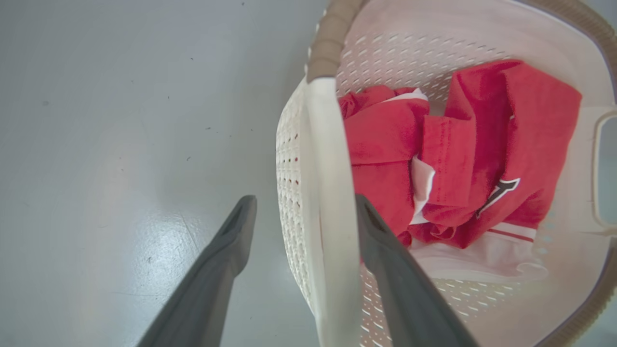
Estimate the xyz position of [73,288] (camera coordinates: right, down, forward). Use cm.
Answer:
(-17.8, 9.1, 16.8)

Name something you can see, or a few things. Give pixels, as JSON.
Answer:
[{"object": "garment", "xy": [482, 144]}, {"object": "basket wall", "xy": [385, 53]}, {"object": "white loop handle", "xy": [328, 193]}]

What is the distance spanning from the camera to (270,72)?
0.228 metres

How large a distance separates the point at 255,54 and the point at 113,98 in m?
0.129

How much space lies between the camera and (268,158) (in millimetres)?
226

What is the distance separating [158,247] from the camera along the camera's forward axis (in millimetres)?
196

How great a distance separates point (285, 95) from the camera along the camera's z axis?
22.9cm

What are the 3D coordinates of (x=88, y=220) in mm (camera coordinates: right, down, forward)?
(-176, 42, 182)

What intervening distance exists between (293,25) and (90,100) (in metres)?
0.191

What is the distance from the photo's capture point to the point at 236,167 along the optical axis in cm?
22.2

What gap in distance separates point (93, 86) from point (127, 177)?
0.263 ft

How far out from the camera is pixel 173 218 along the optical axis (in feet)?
0.673

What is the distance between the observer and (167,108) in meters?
0.205

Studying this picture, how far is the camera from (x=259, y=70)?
227 millimetres

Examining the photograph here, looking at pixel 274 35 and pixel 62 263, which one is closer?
pixel 62 263

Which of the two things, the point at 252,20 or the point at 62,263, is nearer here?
the point at 62,263

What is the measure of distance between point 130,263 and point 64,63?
0.562 ft
